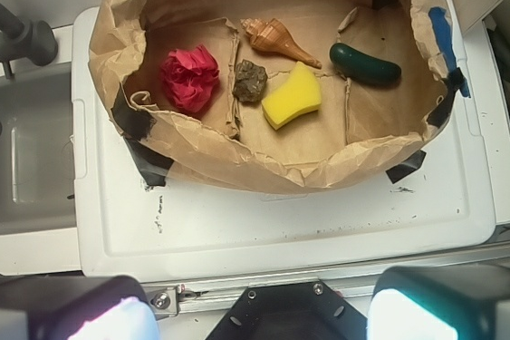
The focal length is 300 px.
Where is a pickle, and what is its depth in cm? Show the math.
Pixel: (363, 65)
Endpoints: (357, 81), (368, 55)
Apparent size = √((368 − 357)² + (81 − 55)²) = 28 px
Physical size ≈ 2.5 cm
Distance = focal length × physical size / apparent size = 300 × 2.5 / 28 = 26.8 cm
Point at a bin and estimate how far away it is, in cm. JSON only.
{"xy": [245, 161], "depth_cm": 16.0}
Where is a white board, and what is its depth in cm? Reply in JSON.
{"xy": [274, 230], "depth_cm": 28.0}
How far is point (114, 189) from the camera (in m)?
0.290
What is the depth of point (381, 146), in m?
0.162
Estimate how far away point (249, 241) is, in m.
0.281
